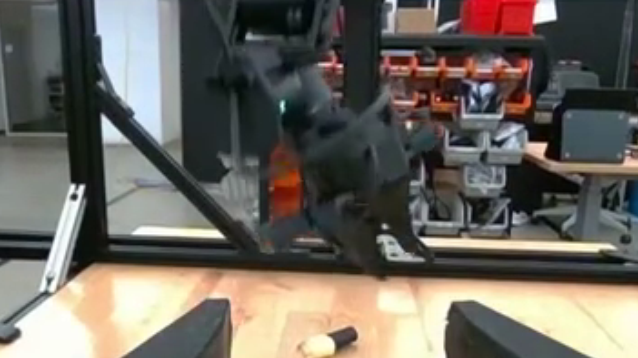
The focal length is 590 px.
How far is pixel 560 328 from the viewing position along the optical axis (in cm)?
62.0

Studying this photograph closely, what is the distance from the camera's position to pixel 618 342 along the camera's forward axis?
591 mm

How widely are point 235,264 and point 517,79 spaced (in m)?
1.759

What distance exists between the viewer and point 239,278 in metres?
0.736

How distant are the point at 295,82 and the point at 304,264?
0.374m

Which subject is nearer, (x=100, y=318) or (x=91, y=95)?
(x=100, y=318)

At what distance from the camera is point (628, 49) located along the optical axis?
189.32 inches

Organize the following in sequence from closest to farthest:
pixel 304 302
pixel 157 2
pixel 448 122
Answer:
pixel 304 302
pixel 448 122
pixel 157 2

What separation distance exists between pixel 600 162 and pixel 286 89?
6.907 ft

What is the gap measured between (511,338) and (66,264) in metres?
0.718

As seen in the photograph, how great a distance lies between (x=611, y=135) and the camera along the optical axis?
2.246 meters

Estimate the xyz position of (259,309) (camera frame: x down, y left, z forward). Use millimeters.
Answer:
(146, 68, 645)

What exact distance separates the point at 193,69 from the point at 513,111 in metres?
3.105

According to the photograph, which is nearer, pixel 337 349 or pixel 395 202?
pixel 395 202

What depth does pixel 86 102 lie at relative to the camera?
74.3 cm

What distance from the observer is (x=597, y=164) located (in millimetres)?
2196

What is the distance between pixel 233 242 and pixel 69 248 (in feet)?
0.697

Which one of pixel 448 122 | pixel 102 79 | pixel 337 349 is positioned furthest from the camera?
pixel 448 122

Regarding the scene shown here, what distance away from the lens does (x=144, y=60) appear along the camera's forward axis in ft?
16.207

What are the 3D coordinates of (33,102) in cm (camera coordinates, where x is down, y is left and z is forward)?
(-69.1, 258.1, 516.7)

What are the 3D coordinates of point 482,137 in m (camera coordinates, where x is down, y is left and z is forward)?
(-0.151, -0.598, 2.243)

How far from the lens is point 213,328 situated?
0.087m

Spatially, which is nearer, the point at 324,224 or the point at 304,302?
the point at 324,224
